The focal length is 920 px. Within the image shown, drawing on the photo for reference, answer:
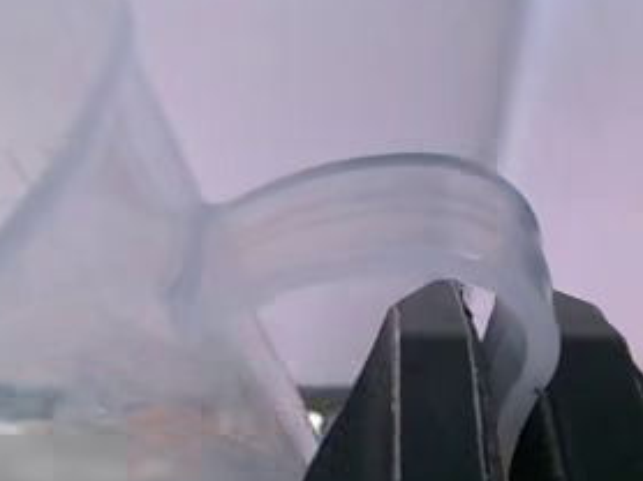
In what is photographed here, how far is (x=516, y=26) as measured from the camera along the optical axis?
0.886 m

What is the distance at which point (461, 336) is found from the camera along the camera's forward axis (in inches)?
3.09

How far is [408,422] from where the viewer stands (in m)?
0.069

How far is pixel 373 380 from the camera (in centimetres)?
7.5

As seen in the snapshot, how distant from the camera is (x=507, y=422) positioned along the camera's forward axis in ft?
0.242

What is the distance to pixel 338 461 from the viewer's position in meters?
0.069

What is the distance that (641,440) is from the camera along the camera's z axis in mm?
68

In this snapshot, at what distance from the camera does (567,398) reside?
0.071 metres
